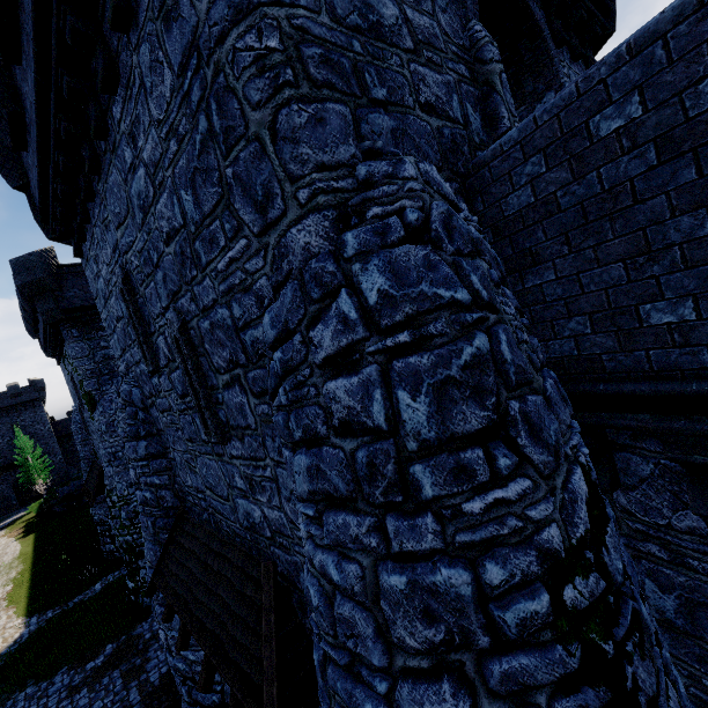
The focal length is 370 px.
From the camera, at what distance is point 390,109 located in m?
3.40

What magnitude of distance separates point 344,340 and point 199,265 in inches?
109

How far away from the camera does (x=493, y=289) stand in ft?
9.20

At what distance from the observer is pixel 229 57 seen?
302 centimetres

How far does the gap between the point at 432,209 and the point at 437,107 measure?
1851mm

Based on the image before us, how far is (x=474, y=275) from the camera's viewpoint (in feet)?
8.59

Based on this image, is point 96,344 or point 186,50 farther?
point 96,344

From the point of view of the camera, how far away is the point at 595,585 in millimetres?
2550

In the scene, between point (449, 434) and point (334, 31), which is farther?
point (334, 31)

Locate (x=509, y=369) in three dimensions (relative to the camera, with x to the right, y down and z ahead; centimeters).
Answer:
(104, 11, 248)

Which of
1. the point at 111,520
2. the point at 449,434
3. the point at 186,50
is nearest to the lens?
the point at 449,434

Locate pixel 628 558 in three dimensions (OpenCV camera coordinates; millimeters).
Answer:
(2593, 1931, 3494)

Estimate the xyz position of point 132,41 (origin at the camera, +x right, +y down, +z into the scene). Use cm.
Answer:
(-250, -353, 420)

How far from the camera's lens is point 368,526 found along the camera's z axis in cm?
266

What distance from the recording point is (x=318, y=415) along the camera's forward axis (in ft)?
9.34

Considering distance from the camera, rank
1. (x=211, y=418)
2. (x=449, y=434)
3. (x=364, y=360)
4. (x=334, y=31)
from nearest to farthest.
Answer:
(x=449, y=434), (x=364, y=360), (x=334, y=31), (x=211, y=418)

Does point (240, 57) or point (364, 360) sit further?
point (240, 57)

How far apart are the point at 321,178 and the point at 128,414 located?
8.45 m

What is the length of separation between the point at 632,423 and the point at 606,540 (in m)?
1.10

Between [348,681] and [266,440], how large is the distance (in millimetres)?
2399

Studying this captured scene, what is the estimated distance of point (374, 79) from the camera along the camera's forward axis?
332cm

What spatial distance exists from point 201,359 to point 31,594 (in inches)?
1078

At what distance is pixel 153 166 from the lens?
4.70 metres
